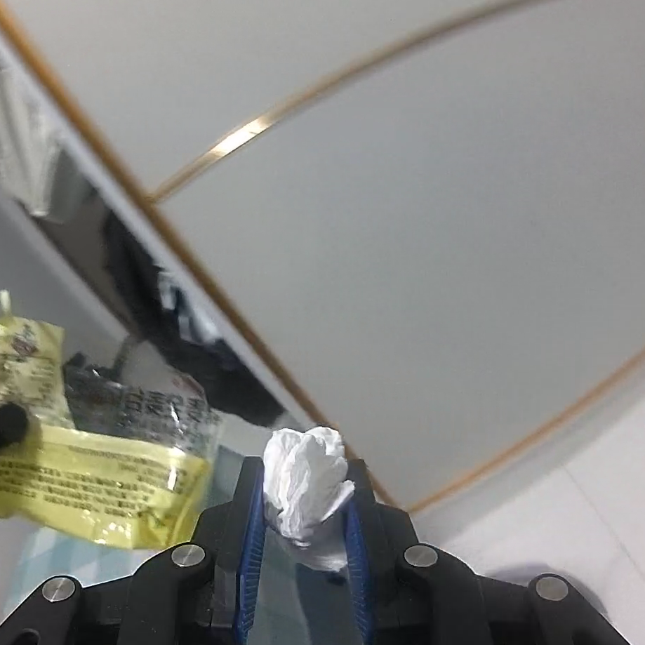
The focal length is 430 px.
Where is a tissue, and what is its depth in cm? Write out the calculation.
Position in the image: (307, 491)
Edge pixels: (265, 500), (349, 498)
Apparent span = sqrt((349 - 265)^2 + (500 - 498)^2) = 84 px
True span ≈ 2.2 cm
Distance from the camera = focal length * true span / apparent span = 430 * 2.2 / 84 = 11.3 cm
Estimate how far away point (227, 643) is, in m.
0.067
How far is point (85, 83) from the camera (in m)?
0.304
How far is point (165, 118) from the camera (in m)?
0.337
